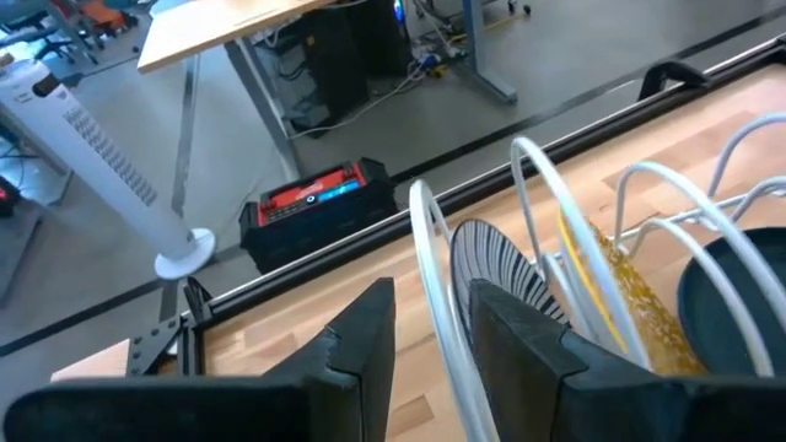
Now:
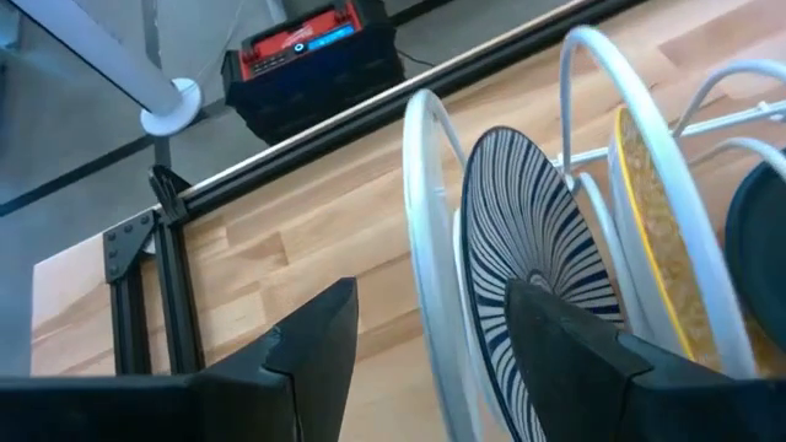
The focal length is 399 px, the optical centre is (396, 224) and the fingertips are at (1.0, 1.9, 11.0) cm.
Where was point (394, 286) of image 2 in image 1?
[403, 375]
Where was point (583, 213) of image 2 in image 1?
[553, 291]
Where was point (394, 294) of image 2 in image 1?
[403, 383]
